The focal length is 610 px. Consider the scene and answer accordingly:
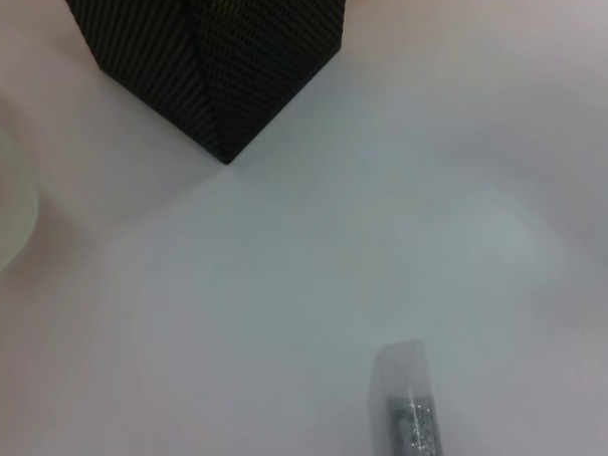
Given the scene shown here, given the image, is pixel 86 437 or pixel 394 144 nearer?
pixel 86 437

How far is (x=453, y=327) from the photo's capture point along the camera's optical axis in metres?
0.207

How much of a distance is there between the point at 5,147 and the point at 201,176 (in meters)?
0.069

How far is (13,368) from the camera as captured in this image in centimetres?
20.3

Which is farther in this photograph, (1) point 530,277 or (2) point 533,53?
(2) point 533,53

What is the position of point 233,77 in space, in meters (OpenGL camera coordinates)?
(-0.022, 0.047, -0.193)

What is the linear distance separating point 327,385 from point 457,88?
126 millimetres

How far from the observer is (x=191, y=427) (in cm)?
19.6

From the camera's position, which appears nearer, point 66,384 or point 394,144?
point 66,384

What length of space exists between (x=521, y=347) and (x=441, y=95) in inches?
3.93

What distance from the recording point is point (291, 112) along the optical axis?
0.239m

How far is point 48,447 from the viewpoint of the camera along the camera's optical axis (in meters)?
0.194

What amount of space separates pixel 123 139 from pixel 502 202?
144 mm

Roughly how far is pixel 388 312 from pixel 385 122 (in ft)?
0.248

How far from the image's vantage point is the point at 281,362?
203 millimetres

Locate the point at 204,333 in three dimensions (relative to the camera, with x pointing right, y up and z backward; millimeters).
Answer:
(-34, -36, -207)

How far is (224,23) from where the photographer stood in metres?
0.171

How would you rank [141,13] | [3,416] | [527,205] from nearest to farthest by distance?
1. [141,13]
2. [3,416]
3. [527,205]

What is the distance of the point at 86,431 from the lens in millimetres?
195

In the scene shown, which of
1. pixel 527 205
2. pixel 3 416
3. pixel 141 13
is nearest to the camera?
pixel 141 13

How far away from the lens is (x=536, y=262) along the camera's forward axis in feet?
0.709

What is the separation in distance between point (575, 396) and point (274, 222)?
115 millimetres

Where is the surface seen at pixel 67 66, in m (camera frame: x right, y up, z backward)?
(-0.095, 0.065, -0.248)
